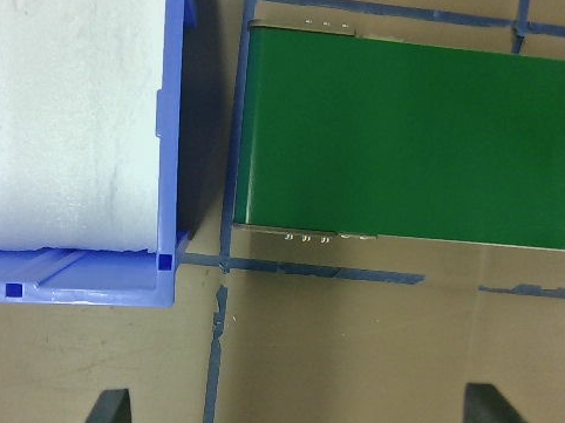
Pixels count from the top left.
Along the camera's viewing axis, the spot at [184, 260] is 48.4 centimeters out.
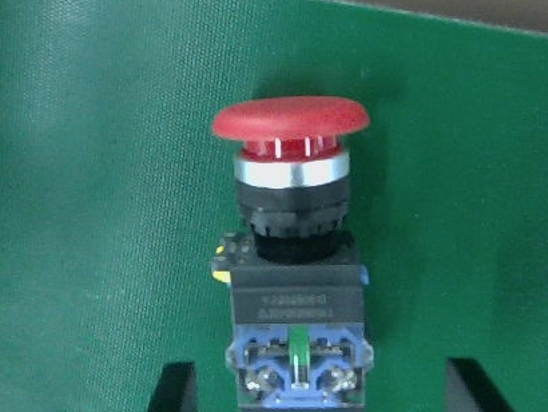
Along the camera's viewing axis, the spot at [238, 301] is 16.2 centimeters out.
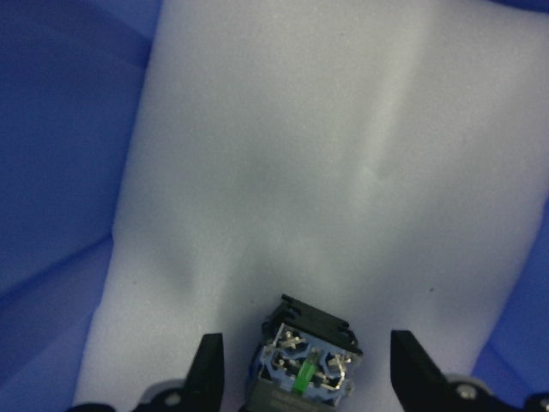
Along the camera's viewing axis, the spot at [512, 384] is 15.7 centimeters out.
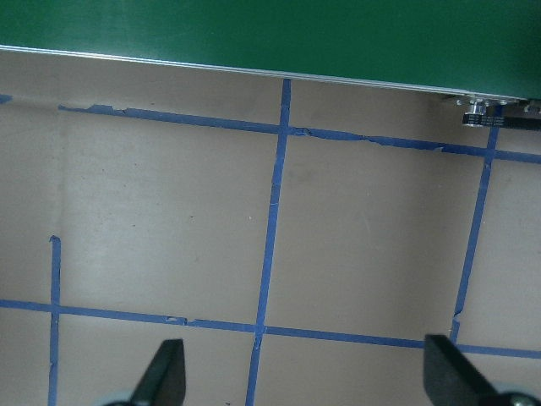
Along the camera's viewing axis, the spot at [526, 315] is 48.0 centimeters out.
